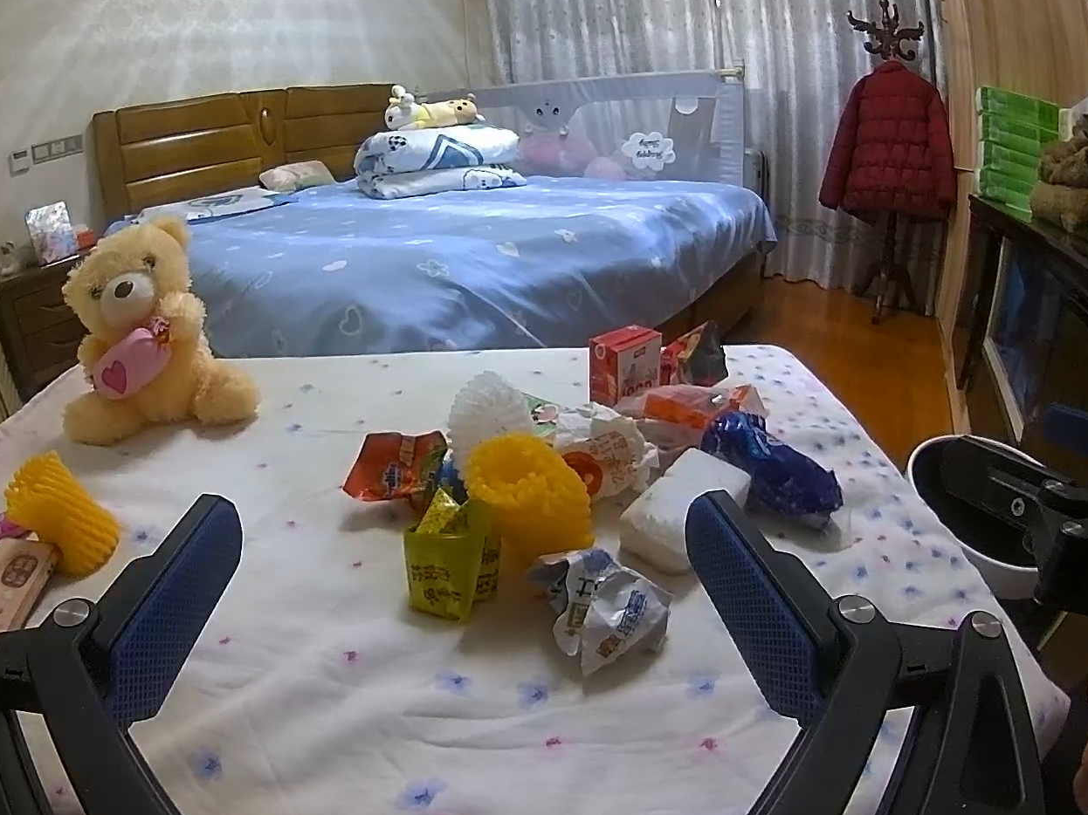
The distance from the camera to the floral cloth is 195 millimetres.
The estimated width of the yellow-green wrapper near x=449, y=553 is 49 millimetres.
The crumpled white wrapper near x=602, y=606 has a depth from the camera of 221 millimetres.
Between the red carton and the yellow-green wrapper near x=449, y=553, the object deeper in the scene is the red carton.
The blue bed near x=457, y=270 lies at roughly 744 millimetres from the camera.
